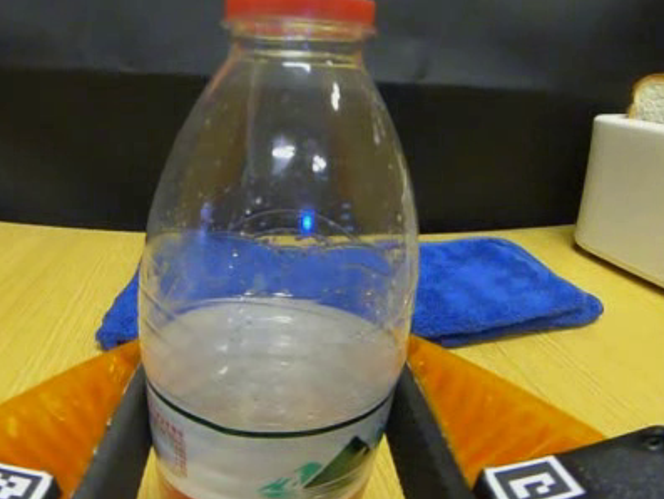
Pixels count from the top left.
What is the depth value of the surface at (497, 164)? 0.508 m
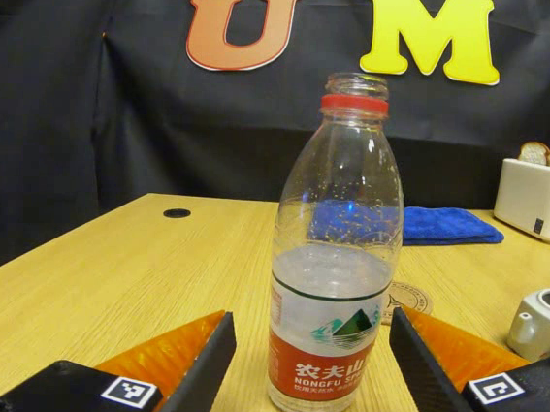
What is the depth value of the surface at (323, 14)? 0.555 m
